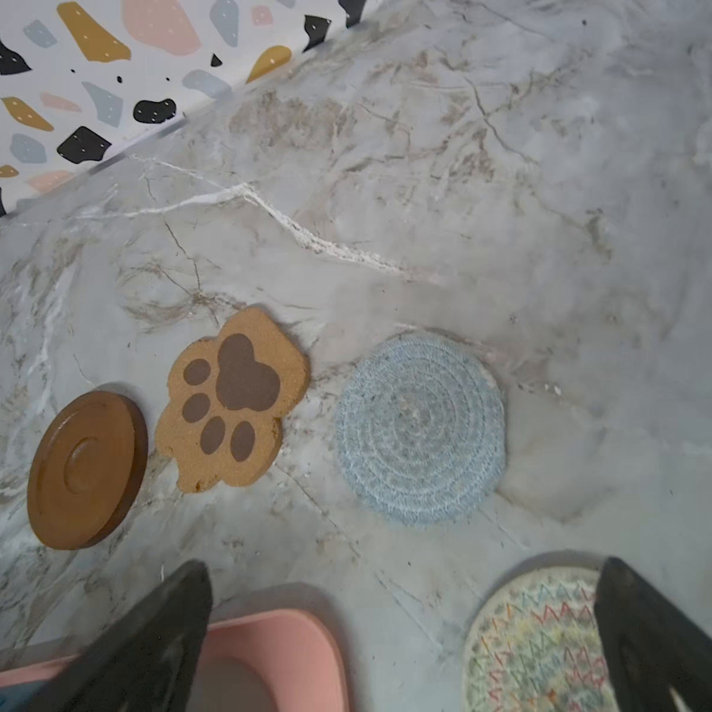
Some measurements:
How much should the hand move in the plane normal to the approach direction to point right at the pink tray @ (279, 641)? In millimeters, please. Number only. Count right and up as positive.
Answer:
[-70, -146]
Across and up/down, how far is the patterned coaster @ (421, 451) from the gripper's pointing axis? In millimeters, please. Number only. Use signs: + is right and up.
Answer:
[9, -63]
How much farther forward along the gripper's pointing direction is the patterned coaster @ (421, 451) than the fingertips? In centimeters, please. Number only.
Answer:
12.2
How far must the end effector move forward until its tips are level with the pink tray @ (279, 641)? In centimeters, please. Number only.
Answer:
6.9
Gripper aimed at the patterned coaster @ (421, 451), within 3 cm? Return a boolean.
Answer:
False
